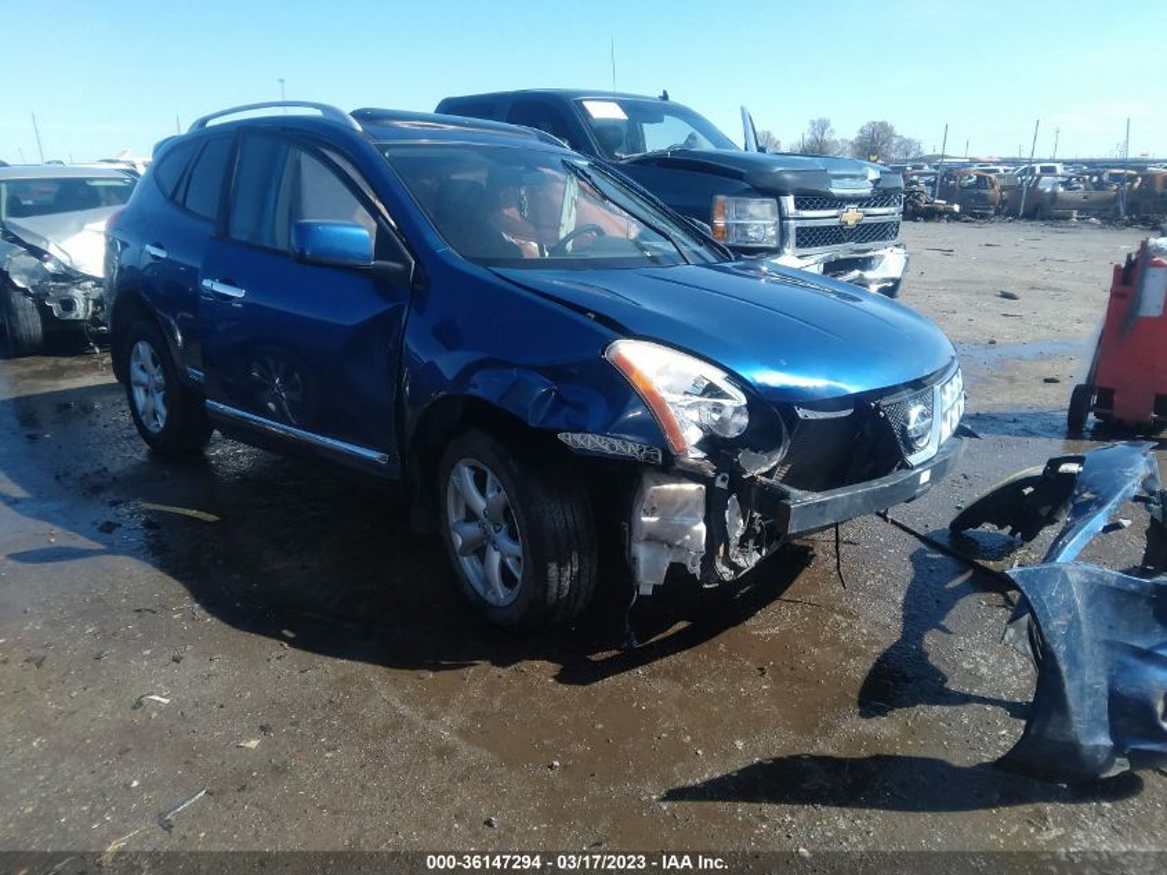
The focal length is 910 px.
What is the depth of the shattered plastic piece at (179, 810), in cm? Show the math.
Endpoints: (203, 788), (163, 830)
True span ≈ 15.2 cm
Span in pixels = √((203 − 163)² + (830 − 788)²) = 58 px
Depth = focal length × true span ÷ span in pixels = 910 × 15.2 ÷ 58 = 238.5 cm
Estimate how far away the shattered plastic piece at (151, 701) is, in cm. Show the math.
Endpoints: (132, 704), (171, 702)
True span ≈ 12.7 cm
Span in pixels = √((171 − 132)² + (704 − 702)²) = 39 px
Depth = focal length × true span ÷ span in pixels = 910 × 12.7 ÷ 39 = 296.3 cm
